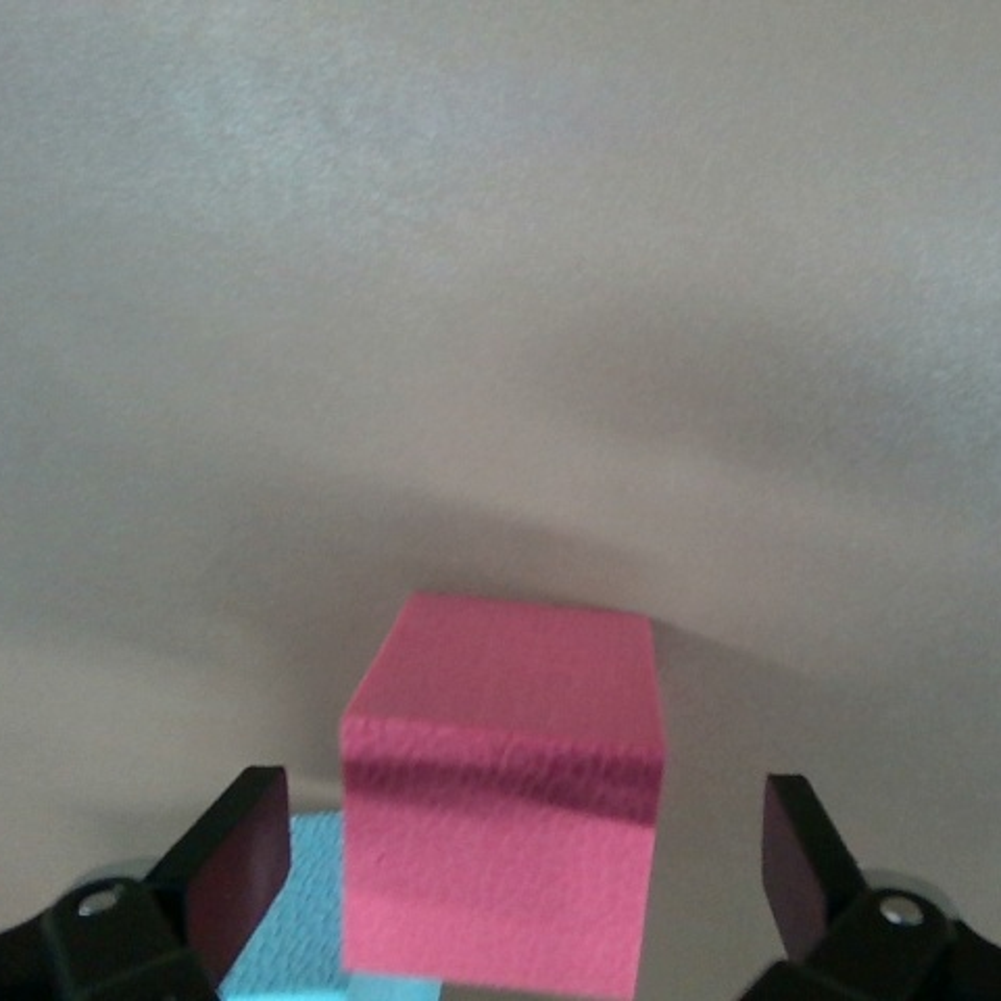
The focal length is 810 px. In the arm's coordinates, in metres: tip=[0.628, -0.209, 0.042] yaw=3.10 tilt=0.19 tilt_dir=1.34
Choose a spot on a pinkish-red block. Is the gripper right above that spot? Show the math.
Pinkish-red block: pixel (505, 803)
Going straight down, the gripper lands at: (527, 815)
Gap right in the picture ≈ -0.002 m
Gap up in the picture ≈ 0.012 m
Picture right, in the arm's axes = (cos(yaw), sin(yaw)) = (cos(3.10), sin(3.10)) = (-0.999, 0.042)
Picture up, in the arm's axes = (-sin(yaw), cos(yaw)) = (-0.042, -0.999)
Move = gap right * picture right + gap up * picture up = -0.002 * (-0.999, 0.042) + 0.012 * (-0.042, -0.999) = (0.001, -0.012) m
Goal = tip + move = (0.628, -0.209) + (0.001, -0.012) = (0.629, -0.221) m
Distance to move = sqrt(0.001^2 + (-0.012)^2) = 0.012 m
Lined up (within 0.02 m)? 0.012 < 0.02, so yes
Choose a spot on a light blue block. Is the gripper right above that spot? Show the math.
Light blue block: pixel (290, 918)
Going straight down, the gripper lands at: (527, 815)
Gap right in the picture ≈ -0.058 m
Gap up in the picture ≈ -0.035 m
Picture right, in the arm's axes = (cos(yaw), sin(yaw)) = (cos(3.10), sin(3.10)) = (-0.999, 0.042)
Picture up, in the arm's axes = (-sin(yaw), cos(yaw)) = (-0.042, -0.999)
Move = gap right * picture right + gap up * picture up = -0.058 * (-0.999, 0.042) + (-0.035) * (-0.042, -0.999) = (0.059, 0.033) m
Goal = tip + move = (0.628, -0.209) + (0.059, 0.033) = (0.687, -0.176) m
Distance to move = sqrt(0.059^2 + 0.033^2) = 0.068 m
Lined up (within 0.02 m)? 0.068 >= 0.02, so no
